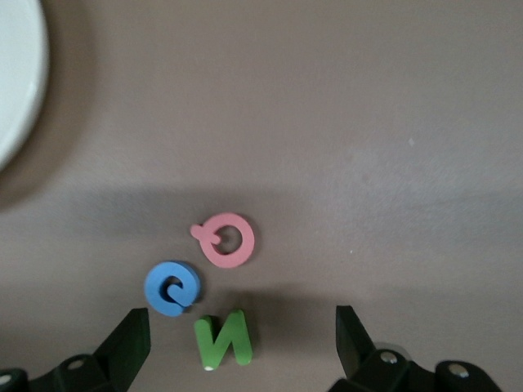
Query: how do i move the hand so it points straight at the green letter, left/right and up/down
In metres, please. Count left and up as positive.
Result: (0.019, -0.032)
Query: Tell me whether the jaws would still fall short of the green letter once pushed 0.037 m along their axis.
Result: No.
